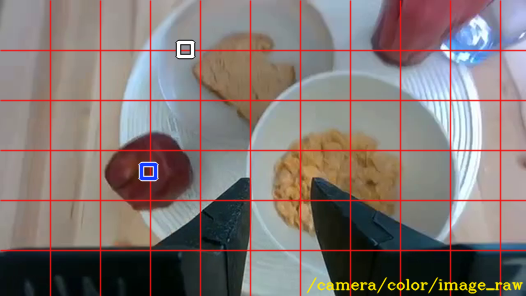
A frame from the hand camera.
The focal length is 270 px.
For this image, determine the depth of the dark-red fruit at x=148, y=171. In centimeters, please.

20.2

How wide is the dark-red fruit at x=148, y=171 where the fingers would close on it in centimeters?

5.8

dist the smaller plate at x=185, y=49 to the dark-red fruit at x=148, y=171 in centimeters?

16.1

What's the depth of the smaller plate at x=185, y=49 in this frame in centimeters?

30.0

